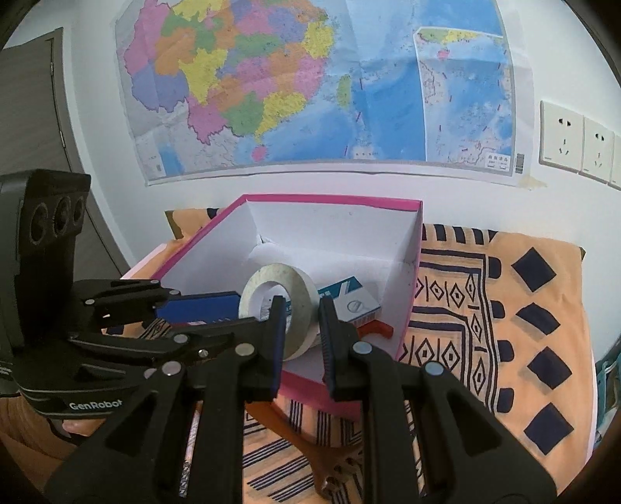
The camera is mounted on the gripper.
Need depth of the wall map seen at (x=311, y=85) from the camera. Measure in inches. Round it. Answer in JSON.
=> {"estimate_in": 11}
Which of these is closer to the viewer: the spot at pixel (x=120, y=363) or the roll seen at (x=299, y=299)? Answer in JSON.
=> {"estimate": "spot at pixel (x=120, y=363)"}
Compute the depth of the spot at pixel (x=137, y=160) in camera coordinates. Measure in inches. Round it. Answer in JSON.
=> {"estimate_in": 24}
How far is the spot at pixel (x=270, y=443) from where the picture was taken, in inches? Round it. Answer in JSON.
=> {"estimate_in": 7}
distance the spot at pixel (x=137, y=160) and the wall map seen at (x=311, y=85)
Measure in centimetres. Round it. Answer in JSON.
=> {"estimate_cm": 65}
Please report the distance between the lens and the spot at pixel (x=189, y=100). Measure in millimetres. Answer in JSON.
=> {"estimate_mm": 396}
